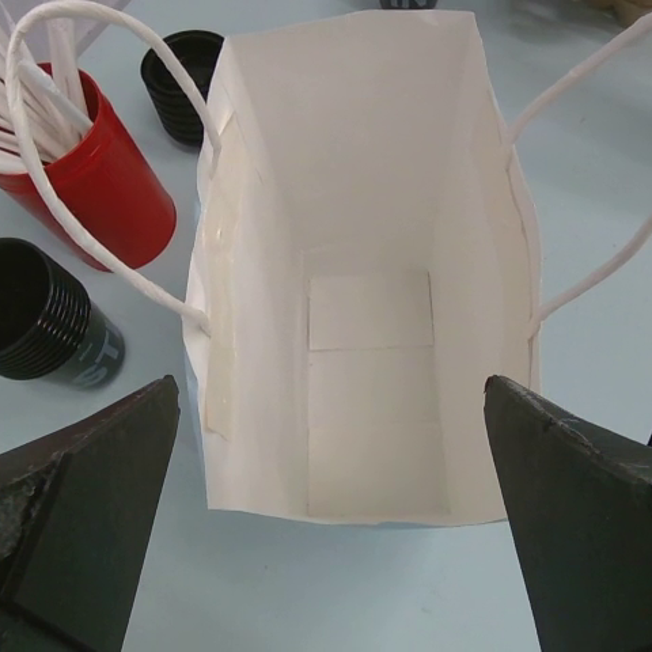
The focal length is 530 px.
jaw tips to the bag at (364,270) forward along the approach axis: 10.6 in
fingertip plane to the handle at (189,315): 1.8 in
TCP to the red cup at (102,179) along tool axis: 10.4 in
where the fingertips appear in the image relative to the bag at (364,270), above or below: below
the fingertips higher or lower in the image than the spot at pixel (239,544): higher
